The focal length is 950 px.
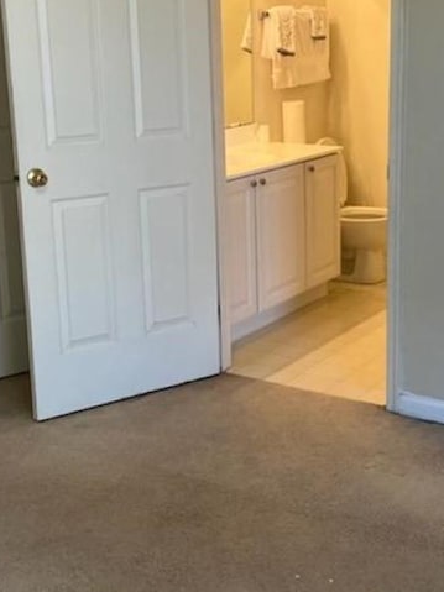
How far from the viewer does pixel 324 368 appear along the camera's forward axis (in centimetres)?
412

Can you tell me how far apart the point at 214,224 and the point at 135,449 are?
1.01m

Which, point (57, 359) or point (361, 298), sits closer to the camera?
point (57, 359)

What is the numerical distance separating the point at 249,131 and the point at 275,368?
151 centimetres

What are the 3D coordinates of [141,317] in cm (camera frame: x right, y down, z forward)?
(-32, 8, 380)

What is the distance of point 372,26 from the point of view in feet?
17.9

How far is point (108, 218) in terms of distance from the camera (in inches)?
143

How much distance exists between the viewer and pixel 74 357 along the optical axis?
12.1 feet

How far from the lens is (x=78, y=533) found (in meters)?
2.87

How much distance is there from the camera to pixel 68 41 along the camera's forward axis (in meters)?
3.37

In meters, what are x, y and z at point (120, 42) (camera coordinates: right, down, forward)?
(-0.37, -0.94, 3.48)

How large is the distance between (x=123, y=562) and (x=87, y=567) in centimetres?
10

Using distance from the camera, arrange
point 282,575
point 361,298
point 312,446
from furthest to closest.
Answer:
1. point 361,298
2. point 312,446
3. point 282,575

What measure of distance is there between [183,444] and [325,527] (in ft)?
2.48

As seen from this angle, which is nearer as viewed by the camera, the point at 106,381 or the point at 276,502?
the point at 276,502

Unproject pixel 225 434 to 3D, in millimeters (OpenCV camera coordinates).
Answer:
(15, 504, 3497)

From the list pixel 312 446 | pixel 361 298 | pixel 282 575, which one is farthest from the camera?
pixel 361 298

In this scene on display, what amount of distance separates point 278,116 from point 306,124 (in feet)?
1.01

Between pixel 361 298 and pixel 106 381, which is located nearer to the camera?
pixel 106 381

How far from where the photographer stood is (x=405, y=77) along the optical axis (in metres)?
3.25

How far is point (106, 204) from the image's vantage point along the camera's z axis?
360 cm

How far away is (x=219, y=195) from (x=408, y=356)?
1.03 meters

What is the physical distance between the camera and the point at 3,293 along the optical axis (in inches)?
159
